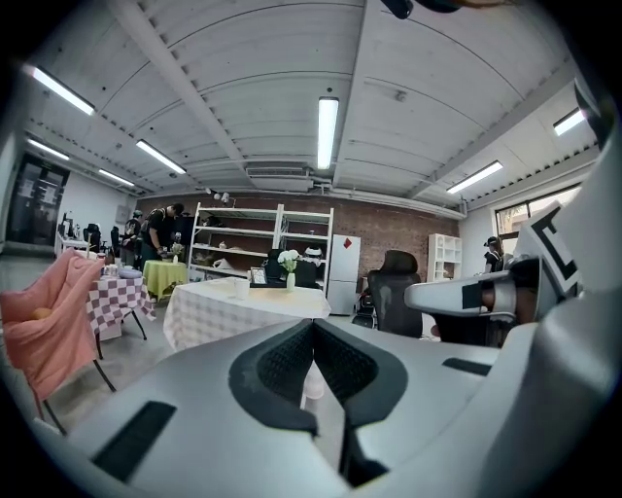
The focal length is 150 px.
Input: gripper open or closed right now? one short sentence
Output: The gripper is closed, with its fingertips touching.
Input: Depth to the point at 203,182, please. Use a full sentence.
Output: The distance from the camera to the point at 203,182 is 344 cm.
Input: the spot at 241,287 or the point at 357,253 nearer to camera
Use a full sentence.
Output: When the spot at 241,287 and the point at 357,253 are compared by distance to the camera, the closer is the spot at 241,287.
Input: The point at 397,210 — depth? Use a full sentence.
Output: The z-distance from the camera to the point at 397,210 is 326 cm.
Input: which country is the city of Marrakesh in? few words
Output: Morocco
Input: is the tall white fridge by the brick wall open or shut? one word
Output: Shut
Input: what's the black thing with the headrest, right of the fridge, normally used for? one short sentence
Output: It's an office chair, used for sitting at a desk.
